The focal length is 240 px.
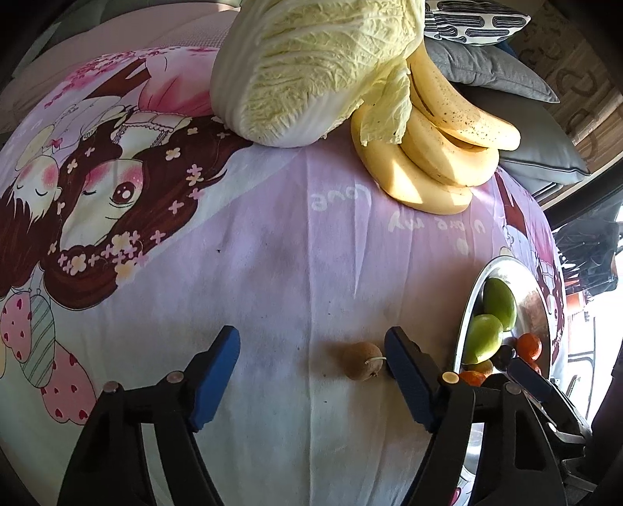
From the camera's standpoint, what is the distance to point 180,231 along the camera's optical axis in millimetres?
138

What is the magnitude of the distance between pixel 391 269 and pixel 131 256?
184 millimetres

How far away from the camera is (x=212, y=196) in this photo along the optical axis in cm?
15.0

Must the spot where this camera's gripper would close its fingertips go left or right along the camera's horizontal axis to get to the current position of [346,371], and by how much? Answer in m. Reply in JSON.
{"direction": "right", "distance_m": 0.022}

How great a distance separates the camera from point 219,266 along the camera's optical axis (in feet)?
0.46

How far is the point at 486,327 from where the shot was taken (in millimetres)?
151

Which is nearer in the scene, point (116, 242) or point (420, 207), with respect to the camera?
point (116, 242)

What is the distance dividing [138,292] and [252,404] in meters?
0.10

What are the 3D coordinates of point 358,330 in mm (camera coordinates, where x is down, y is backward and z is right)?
(42, -152, 32)

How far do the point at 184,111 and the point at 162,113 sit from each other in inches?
0.91

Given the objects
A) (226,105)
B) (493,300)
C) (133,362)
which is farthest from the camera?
(493,300)

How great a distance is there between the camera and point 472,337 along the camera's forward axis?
15.1 cm

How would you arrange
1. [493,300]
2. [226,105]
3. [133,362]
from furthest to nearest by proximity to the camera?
[493,300] > [226,105] > [133,362]

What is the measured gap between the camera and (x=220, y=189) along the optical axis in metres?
0.15

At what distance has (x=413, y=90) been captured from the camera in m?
0.13

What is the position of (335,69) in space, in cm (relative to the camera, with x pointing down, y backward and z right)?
(-10.0, -9.0, 1.2)

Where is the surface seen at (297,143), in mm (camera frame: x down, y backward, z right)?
(-94, -163, -10)

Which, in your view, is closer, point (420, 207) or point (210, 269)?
point (210, 269)

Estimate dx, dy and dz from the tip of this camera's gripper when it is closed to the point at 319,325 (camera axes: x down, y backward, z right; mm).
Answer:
(1, -16, 6)

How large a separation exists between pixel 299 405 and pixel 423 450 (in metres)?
0.12

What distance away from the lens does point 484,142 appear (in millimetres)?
154

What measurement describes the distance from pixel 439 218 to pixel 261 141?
0.590 ft

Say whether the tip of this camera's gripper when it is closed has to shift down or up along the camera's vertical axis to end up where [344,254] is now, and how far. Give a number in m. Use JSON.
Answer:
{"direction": "up", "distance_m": 0.044}

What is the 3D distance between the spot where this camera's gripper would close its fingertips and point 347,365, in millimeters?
33

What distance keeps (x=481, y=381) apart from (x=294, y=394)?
141 mm

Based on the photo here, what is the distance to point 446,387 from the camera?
2.52 inches
